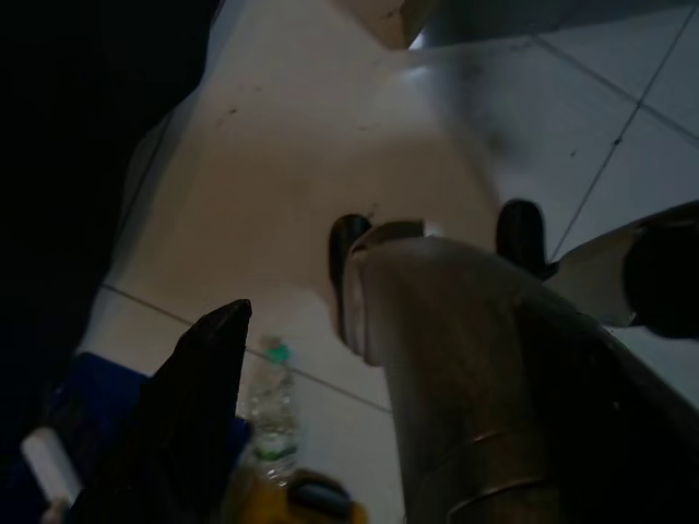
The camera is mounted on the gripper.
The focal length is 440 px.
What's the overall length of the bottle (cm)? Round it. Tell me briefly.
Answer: The real-world length of the bottle comes to approximately 18 cm.
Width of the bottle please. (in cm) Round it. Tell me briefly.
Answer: The real-world width of the bottle is close to 6 cm.
